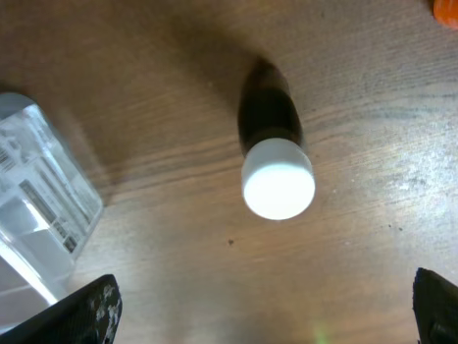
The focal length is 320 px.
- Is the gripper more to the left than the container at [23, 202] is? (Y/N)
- N.
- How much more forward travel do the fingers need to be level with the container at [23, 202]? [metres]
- 0.084m.
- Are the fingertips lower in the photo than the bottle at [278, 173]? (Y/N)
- Y.
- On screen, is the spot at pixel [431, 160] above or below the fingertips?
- Above.
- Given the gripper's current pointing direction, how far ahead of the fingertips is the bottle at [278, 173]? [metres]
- 0.042m.
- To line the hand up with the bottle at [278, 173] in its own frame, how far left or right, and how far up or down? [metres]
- 0.009m to the right / 0.020m up.
